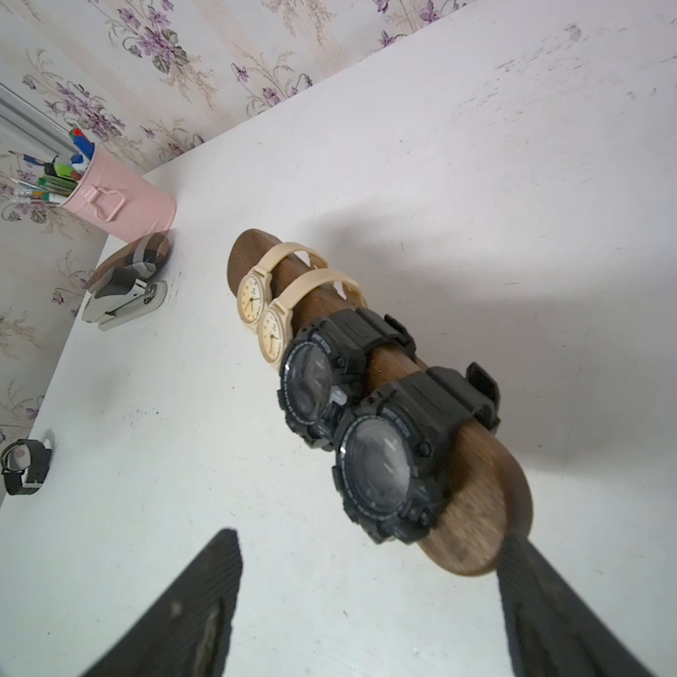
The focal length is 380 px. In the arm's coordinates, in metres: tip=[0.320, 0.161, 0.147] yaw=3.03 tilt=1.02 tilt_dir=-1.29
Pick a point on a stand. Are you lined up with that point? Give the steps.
Stand: at (491, 515)
Going straight down, the gripper lands at: (450, 545)
Gap right in the picture ≈ 0.017 m
Gap up in the picture ≈ 0.009 m
Picture right, in the arm's axes = (cos(yaw), sin(yaw)) = (cos(3.03), sin(3.03)) = (-0.994, 0.111)
Picture up, in the arm's axes = (-sin(yaw), cos(yaw)) = (-0.111, -0.994)
Move = gap right × picture right + gap up × picture up = 0.017 × (-0.994, 0.111) + 0.009 × (-0.111, -0.994) = (-0.018, -0.007) m
Target = tip + move = (0.320, 0.161) + (-0.018, -0.007) = (0.302, 0.154) m
Distance to move = √((-0.018)² + (-0.007)²) = 0.019 m
Lined up (within 0.02 m)? 0.019 < 0.02, so yes
